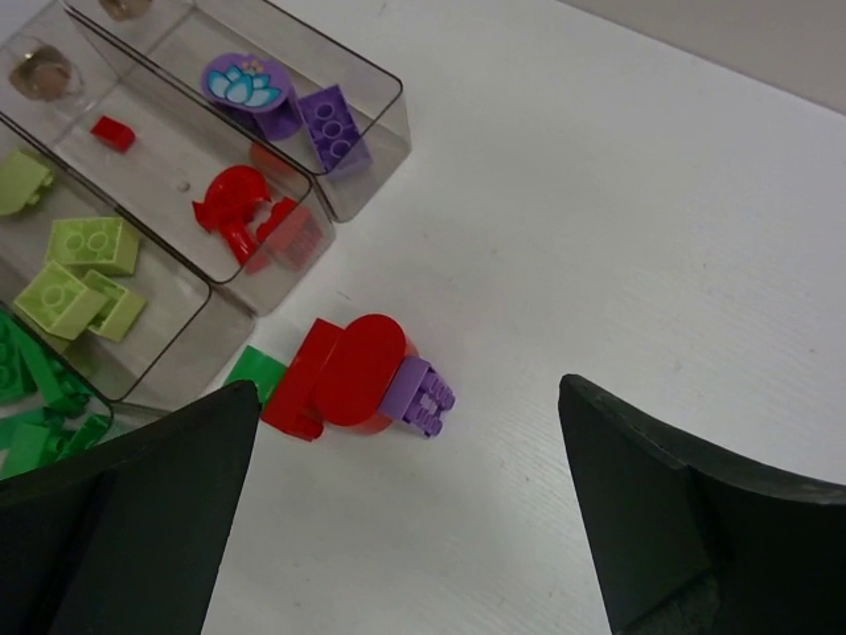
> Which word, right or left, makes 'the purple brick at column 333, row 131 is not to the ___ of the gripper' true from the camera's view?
right
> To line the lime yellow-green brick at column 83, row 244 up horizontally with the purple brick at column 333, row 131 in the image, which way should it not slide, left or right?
left
